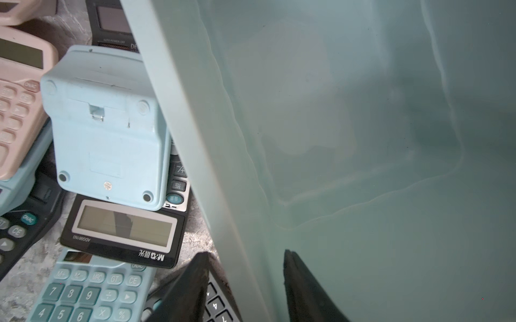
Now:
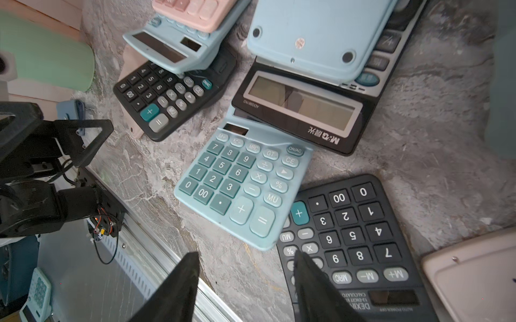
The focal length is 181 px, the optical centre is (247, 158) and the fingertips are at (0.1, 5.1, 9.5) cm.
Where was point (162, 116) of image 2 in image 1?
out of view
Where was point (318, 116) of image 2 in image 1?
[145, 237]
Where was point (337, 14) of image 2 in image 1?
[128, 165]
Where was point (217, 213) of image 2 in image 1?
out of view
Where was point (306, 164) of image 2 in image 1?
[148, 278]
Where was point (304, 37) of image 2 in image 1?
[109, 181]
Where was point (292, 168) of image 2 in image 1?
[135, 288]
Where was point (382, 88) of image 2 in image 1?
[187, 204]
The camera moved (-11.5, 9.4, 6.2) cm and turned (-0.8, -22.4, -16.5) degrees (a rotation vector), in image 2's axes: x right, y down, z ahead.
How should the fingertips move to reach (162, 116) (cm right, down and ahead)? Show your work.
Match in image 1: out of view, so can't triangulate
Depth by eye ~ 22.5 cm
Right of the camera ~ -10.6 cm
Down from the camera ~ -4.9 cm
Offset = (right, down, depth) - fingertips = (-10.6, -4.9, 22.5) - (0.1, 5.1, 9.5) = (-10.7, -10.0, 13.0) cm
If I closed now, would that point be between the fingertips? no
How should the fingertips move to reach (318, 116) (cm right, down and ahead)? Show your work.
Match in image 1: (145, 237)
Lens distortion: small
Without the rotation = (145, 237) rotated by (0.8, 22.4, 16.5) degrees = (210, 205)
Shift in x = 210 - 318 = -108 px
Pixels from centre = 210 - 247 = -37 px
Depth = (focal length * move right - pixels from centre * move ahead) / shift = (181 * (-11.5) - (-37) * 6.2) / (-108) = (-2081.5 - (-229.4)) / (-108) = -1852.1 / (-108) = 17.1 cm
Right of the camera ~ 6.7 cm
Down from the camera ~ -3.8 cm
Offset = (right, down, depth) - fingertips = (6.7, -3.8, 17.1) - (0.1, 5.1, 9.5) = (6.6, -8.9, 7.6) cm
If I closed now, would that point be between the fingertips? no
